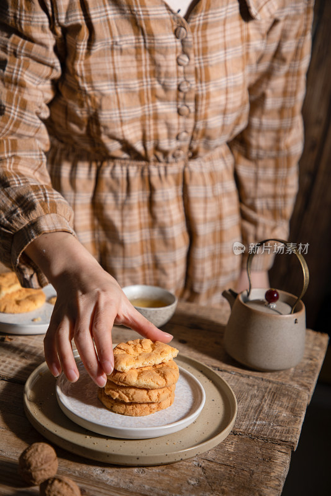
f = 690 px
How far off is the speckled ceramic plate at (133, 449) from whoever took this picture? 69.8 centimeters
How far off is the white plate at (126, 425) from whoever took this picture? 71.8 centimeters
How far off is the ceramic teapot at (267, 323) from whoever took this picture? 85.6 centimeters
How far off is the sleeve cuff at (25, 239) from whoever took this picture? 81.8 centimeters
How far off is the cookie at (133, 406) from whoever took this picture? 73.7 centimeters
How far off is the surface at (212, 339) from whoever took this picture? 96.2 centimeters
